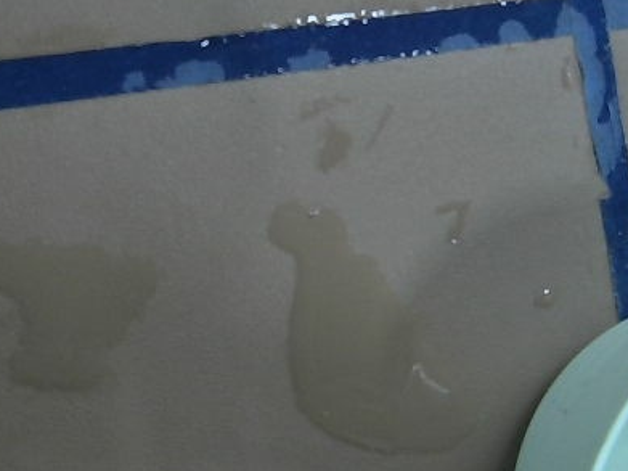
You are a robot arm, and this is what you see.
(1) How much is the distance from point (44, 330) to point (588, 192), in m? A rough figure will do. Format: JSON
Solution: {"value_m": 0.13}
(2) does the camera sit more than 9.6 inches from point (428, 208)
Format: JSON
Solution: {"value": false}
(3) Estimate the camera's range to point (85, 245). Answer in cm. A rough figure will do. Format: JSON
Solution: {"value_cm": 16}
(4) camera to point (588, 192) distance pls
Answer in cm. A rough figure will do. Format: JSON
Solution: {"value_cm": 18}
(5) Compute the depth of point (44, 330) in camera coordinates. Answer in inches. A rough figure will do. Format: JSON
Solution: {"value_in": 6}
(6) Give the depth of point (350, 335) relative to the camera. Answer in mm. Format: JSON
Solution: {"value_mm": 170}
